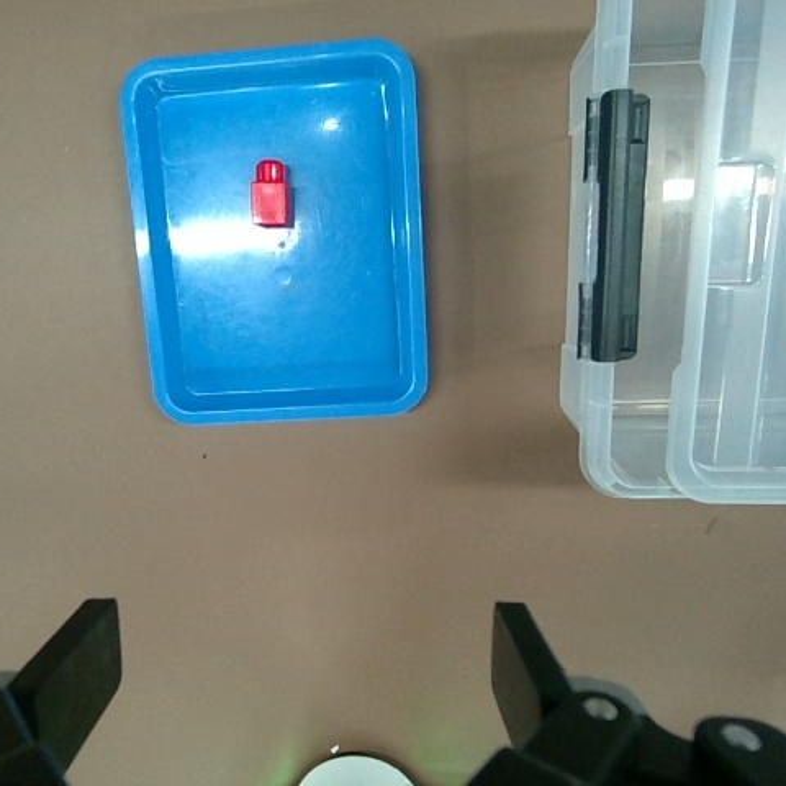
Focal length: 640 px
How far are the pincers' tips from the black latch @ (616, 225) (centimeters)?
Approx. 36.8 centimetres.
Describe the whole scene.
Seen from above, a brown surface holds a shallow blue tray with a small red piece inside it. To the right is part of a clear plastic container with a black latch. Black gripper parts come in from the bottom corners, and a white rounded object shows at the bottom edge between them.
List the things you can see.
Blue tray, small red block, clear plastic container, black gripper fingers, white rounded object
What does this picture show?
A small red plastic piece sits in a blue tray on a brown surface, with a clear plastic container beside it and black gripper fingers in the foreground.
